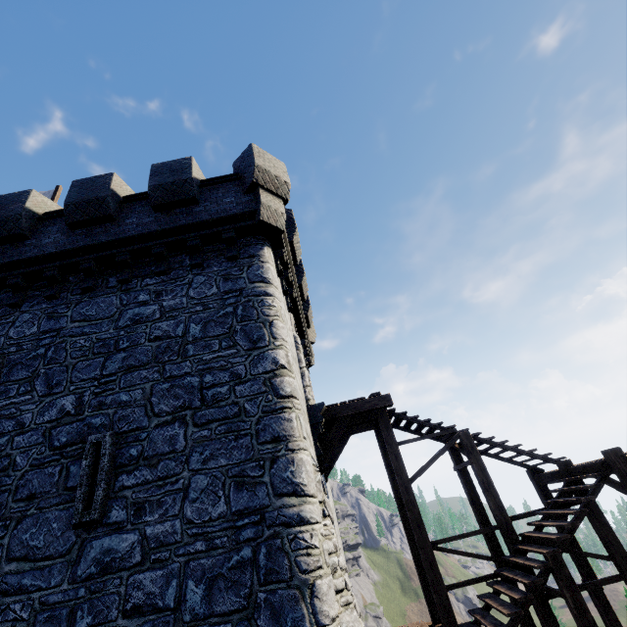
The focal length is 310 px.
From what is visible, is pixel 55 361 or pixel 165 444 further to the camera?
pixel 55 361

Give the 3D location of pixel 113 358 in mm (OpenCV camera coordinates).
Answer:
(-4726, 1051, 7395)

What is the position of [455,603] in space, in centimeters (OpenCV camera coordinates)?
(3565, 7314, 7894)

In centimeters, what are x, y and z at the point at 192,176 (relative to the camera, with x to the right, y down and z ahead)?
(-363, -410, 940)

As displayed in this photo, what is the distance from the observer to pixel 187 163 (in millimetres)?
9789

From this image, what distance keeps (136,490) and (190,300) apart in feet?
14.1

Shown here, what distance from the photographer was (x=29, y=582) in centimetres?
520

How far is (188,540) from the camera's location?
209 inches

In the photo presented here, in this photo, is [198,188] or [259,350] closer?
[259,350]

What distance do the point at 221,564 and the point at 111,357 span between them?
5.06m

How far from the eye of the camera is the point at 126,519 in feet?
18.2

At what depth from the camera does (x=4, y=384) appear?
7.28 meters

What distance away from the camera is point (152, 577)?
16.7 feet

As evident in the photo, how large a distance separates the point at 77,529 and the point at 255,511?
3.18 meters

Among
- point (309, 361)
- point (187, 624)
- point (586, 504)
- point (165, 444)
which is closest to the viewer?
point (187, 624)

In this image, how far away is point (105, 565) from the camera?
523cm

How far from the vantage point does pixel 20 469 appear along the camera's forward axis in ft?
20.3

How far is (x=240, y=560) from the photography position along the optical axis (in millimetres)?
5098

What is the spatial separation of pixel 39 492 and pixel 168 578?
3.10 m

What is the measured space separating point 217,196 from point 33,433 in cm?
740

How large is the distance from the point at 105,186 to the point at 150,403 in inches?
276

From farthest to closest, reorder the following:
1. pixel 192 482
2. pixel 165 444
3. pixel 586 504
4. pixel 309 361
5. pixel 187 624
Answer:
pixel 309 361 → pixel 586 504 → pixel 165 444 → pixel 192 482 → pixel 187 624
